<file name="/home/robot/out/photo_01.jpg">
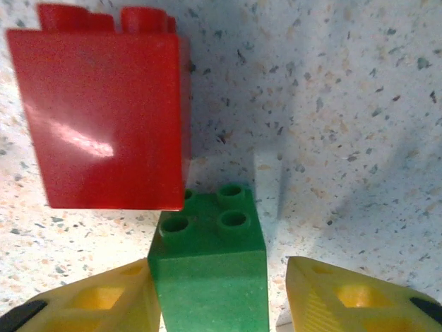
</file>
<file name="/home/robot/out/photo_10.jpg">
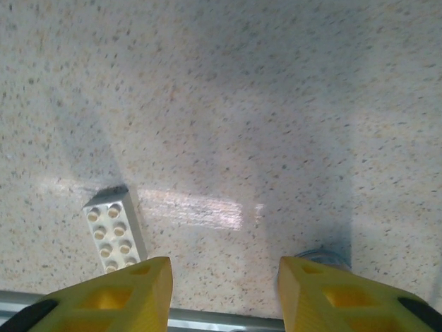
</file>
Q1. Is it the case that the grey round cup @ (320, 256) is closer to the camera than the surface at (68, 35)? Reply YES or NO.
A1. NO

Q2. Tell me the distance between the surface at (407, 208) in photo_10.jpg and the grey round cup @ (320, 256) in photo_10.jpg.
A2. 0.089m

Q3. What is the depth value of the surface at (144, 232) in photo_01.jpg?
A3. 0.107m

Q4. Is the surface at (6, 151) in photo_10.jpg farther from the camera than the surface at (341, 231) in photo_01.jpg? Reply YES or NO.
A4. YES

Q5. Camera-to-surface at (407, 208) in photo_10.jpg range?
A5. 0.243m

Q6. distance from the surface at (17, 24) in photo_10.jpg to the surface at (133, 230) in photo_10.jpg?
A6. 0.169m

